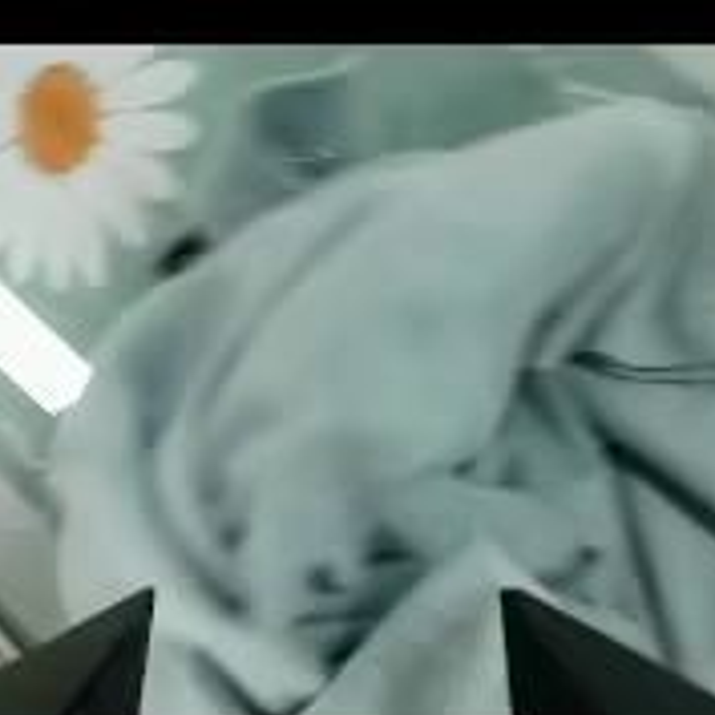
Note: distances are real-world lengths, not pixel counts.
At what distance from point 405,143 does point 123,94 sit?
114mm

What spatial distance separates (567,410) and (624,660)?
0.499 feet

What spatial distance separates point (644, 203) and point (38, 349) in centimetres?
24.8

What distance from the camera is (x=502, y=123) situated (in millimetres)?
300

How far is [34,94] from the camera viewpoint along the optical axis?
370 millimetres

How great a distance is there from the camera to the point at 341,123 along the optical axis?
1.046 ft

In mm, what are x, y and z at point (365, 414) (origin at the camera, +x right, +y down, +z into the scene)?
(2, 17, 284)

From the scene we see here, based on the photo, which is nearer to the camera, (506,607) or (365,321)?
(506,607)

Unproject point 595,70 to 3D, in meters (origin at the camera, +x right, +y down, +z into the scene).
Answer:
(0.071, -0.085, 0.288)

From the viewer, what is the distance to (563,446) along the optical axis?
30.2cm

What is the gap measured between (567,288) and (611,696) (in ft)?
0.536

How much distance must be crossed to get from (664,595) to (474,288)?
11.8 centimetres

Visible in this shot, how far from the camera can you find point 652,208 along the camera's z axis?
0.278 metres

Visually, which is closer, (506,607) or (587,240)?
(506,607)

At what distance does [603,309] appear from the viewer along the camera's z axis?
292 millimetres

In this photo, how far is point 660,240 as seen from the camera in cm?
28.3

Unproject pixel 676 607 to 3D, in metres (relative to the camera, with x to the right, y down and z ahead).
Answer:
(0.103, 0.081, 0.297)

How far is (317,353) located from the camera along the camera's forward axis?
285mm

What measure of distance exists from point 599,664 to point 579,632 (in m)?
0.016

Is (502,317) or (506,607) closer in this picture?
(506,607)

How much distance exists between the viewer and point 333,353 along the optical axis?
284mm
